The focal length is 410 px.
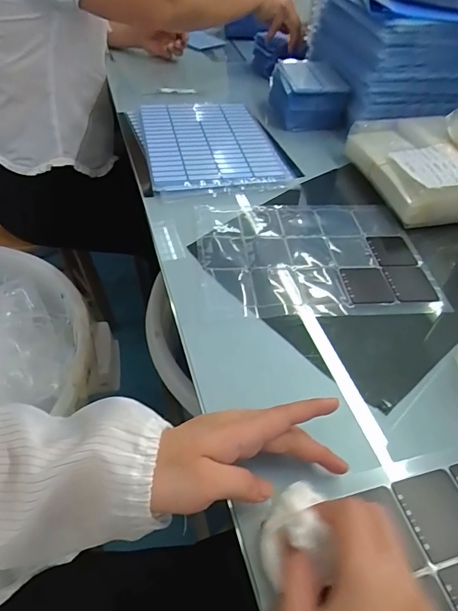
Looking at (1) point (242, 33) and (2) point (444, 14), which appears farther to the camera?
(1) point (242, 33)

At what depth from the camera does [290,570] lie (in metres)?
0.240

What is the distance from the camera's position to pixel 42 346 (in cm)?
69.9

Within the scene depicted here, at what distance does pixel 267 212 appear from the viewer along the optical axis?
0.546 meters

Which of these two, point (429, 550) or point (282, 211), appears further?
point (282, 211)

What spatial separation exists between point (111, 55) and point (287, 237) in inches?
25.63

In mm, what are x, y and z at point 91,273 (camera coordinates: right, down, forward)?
(-452, -104, 1357)

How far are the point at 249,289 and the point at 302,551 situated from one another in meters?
0.259

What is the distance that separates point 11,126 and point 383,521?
878mm

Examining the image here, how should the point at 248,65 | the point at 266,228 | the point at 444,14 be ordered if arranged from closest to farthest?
the point at 266,228, the point at 444,14, the point at 248,65

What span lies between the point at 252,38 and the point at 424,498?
100.3 centimetres

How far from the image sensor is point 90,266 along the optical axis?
1.339m

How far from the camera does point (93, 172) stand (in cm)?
86.5

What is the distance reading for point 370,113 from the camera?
66.3cm

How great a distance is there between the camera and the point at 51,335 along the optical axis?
2.315 feet

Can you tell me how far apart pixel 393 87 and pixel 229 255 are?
0.402 metres

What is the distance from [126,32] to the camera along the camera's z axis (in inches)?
30.09

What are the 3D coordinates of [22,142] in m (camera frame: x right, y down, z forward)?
(-0.395, -0.311, 0.788)

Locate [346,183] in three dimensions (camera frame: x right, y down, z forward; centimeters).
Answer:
(20.0, -20.8, 70.2)

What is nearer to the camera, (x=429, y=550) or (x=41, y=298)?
(x=429, y=550)

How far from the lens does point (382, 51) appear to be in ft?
1.917

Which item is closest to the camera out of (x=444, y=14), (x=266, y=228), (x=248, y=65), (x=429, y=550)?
(x=429, y=550)

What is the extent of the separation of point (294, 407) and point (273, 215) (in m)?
0.312
